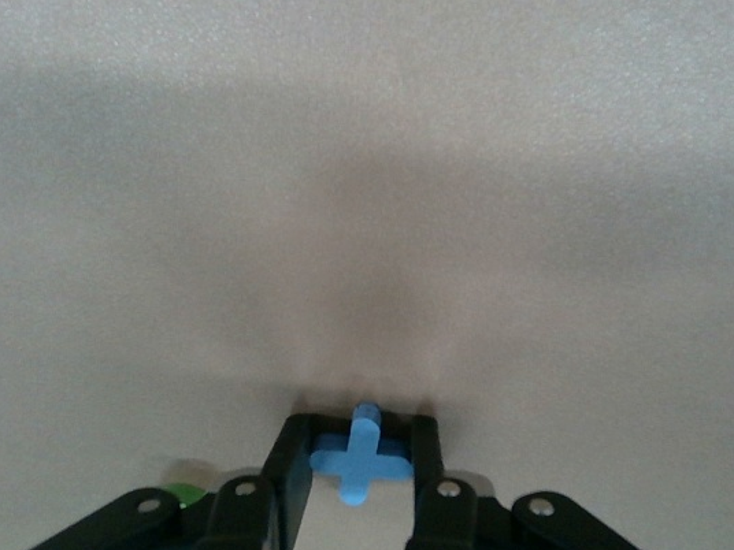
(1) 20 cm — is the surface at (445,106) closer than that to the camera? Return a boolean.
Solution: True
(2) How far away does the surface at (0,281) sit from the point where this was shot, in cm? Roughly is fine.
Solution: Seen from the camera, the surface at (0,281) lies at a depth of 15 cm.
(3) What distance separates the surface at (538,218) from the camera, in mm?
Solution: The surface at (538,218) is at a depth of 133 mm.
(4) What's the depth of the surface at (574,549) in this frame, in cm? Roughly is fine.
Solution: The depth of the surface at (574,549) is 10 cm.
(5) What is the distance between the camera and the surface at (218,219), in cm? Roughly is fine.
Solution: The surface at (218,219) sits 14 cm from the camera.
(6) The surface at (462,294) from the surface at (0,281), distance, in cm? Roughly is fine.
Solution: A string stretched from the surface at (462,294) to the surface at (0,281) would measure 13 cm.
